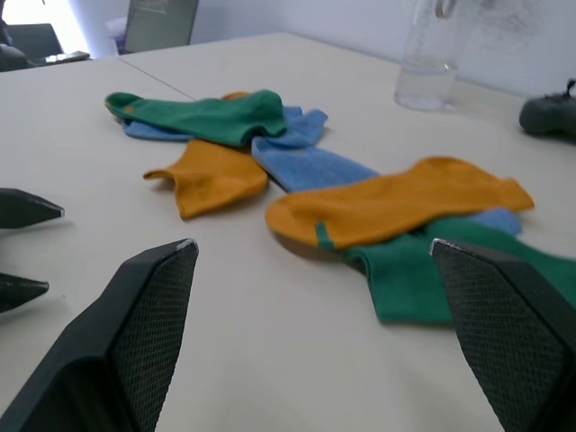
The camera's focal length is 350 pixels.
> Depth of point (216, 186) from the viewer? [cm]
27.1 cm
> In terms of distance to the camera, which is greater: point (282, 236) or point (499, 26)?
point (499, 26)
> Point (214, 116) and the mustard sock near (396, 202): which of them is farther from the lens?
point (214, 116)
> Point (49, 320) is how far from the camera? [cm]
17.7 cm
